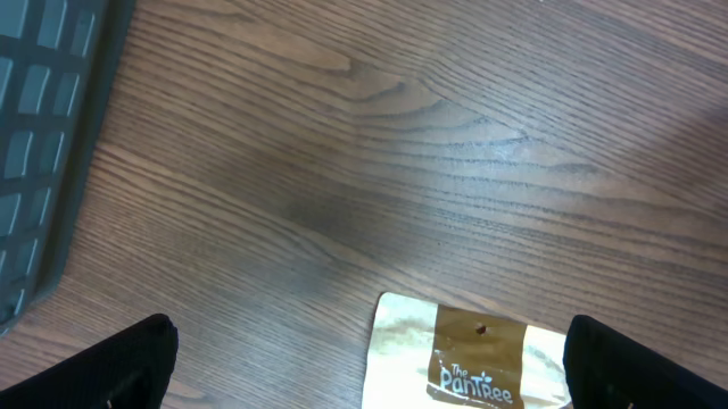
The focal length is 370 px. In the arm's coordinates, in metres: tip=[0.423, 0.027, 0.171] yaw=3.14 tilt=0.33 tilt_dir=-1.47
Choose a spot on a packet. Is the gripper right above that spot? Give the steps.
Packet: at (456, 357)
Where the gripper would land: (373, 221)
Error right in the image ≈ 0.065 m
Error up in the image ≈ -0.106 m
Image right, in the arm's axes = (cos(yaw), sin(yaw)) = (cos(3.14), sin(3.14)) = (-1.000, 0.002)
Image up, in the arm's axes = (-sin(yaw), cos(yaw)) = (-0.002, -1.000)
Move = error right × image right + error up × image up = 0.065 × (-1.000, 0.002) + (-0.106) × (-0.002, -1.000) = (-0.065, 0.106) m
New position = tip + move = (0.423, 0.027) + (-0.065, 0.106) = (0.358, 0.133) m
Length of the move = √((-0.065)² + 0.106²) = 0.124 m
Lined up (within 0.02 m)? 0.124 ≥ 0.02, so no
